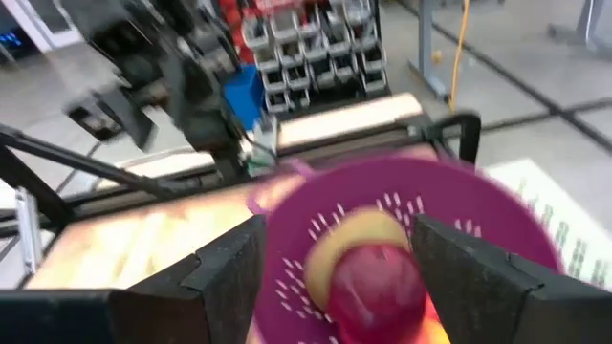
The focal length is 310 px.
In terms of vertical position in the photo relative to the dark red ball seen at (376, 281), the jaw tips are further up.
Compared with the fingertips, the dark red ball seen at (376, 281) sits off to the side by 1.8 cm right.
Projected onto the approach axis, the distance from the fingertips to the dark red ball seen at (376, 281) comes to 0.8 cm.
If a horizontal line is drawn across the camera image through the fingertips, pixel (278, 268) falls below it.
